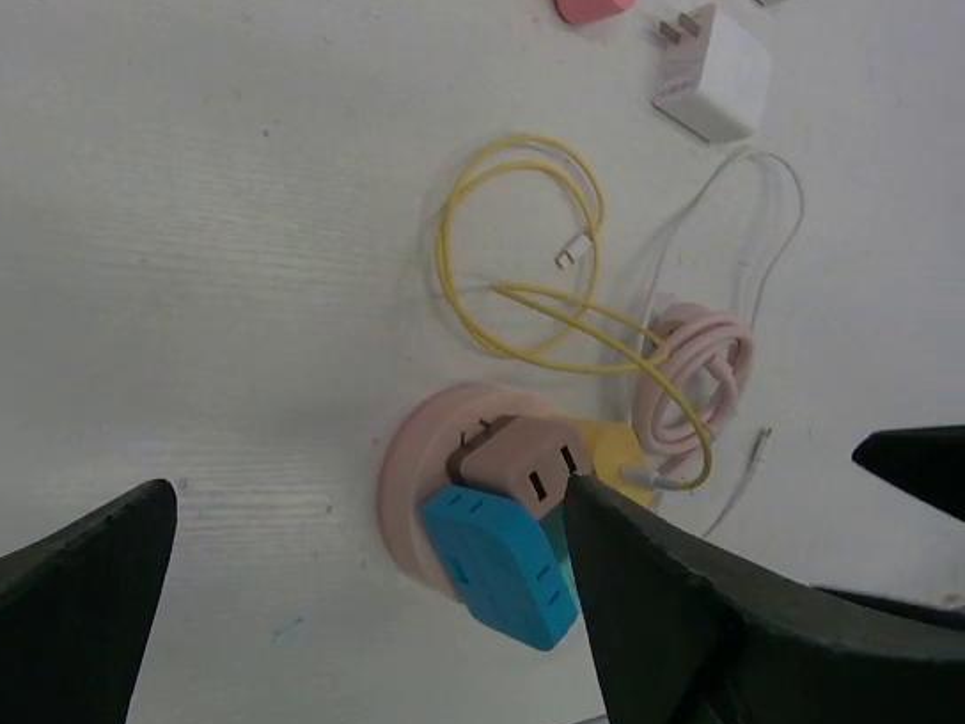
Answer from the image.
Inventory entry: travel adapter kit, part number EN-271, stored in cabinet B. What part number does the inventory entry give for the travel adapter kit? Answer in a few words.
Part number EN-271

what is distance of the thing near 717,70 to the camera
0.368 m.

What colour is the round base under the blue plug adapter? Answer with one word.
Pink

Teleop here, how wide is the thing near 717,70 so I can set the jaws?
0.065 m.

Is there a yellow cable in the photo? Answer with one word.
Yes

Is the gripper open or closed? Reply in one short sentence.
The gripper is open.

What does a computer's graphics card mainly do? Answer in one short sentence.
It produces the images that are shown on the screen.

